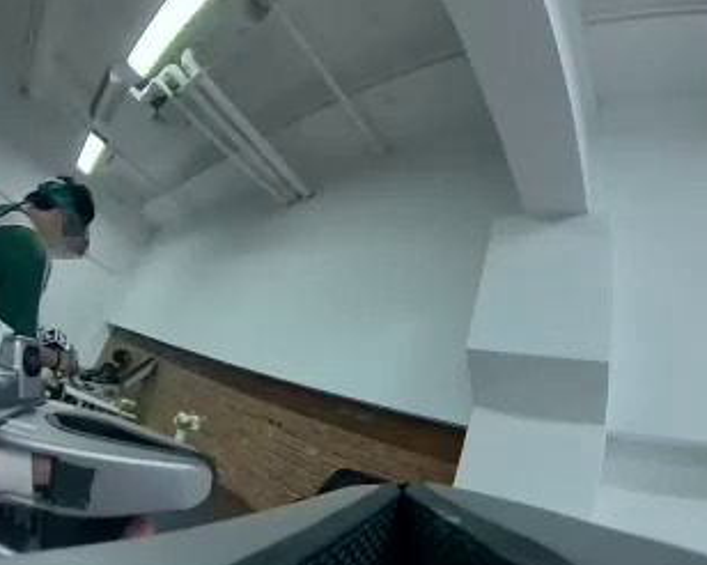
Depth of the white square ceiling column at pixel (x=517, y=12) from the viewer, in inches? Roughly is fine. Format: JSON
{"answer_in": 24}
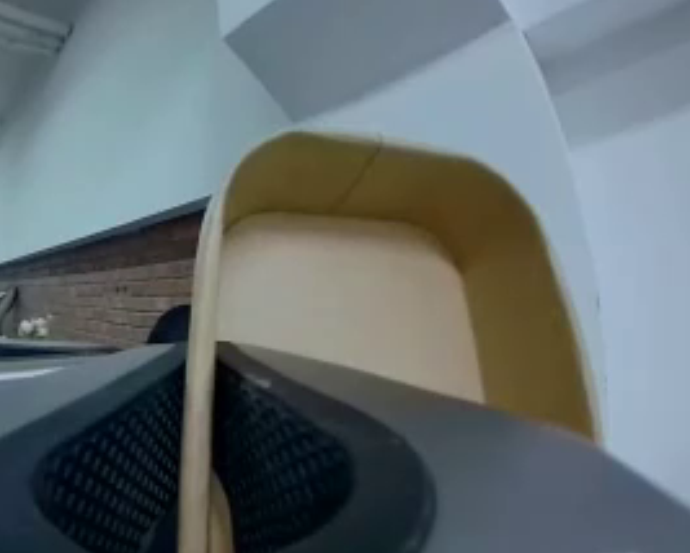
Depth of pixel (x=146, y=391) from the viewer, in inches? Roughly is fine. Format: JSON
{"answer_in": 3}
